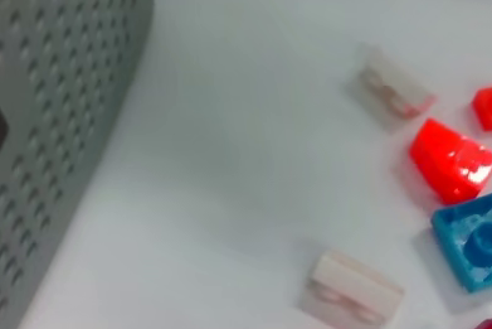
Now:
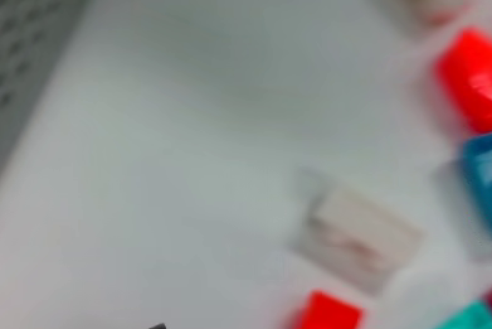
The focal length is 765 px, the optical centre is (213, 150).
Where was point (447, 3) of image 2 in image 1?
[413, 101]
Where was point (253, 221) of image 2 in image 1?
[263, 287]
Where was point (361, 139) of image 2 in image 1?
[350, 214]
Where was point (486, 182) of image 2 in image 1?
[456, 245]
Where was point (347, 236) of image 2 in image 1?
[341, 295]
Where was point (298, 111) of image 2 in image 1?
[296, 195]
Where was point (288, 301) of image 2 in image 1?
out of view
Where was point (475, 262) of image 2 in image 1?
[452, 313]
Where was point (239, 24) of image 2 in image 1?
[245, 127]
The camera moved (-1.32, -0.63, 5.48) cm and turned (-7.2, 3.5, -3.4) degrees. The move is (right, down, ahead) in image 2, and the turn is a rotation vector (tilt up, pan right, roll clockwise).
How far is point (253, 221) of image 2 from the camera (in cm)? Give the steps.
Match in image 1: (263, 287)
Lens distortion: small
Corrected for the turn = (263, 287) rotated by (7.2, -3.5, 3.4) degrees = (211, 191)
Shift in x = 211 − 253 = -42 px
Pixels from centre = 211 − 213 = -2 px
Depth = (focal length × move right − pixels from centre × move ahead) / shift = (765 × (-1.32) − (-2) × 5.48) / (-42) = (-1009.8 − (-10.96)) / (-42) = -998.84 / (-42) = 23.8 cm
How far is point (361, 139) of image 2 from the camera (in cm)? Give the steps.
Match in image 1: (350, 214)
Lens distortion: small
Corrected for the turn = (350, 214) rotated by (7.2, -3.5, 3.4) degrees = (301, 124)
Shift in x = 301 − 361 = -60 px
Pixels from centre = 301 − 213 = 88 px
Depth = (focal length × move right − pixels from centre × move ahead) / shift = (765 × (-1.32) − 88 × 5.48) / (-60) = (-1009.8 − 482.24) / (-60) = -1492.04 / (-60) = 24.9 cm
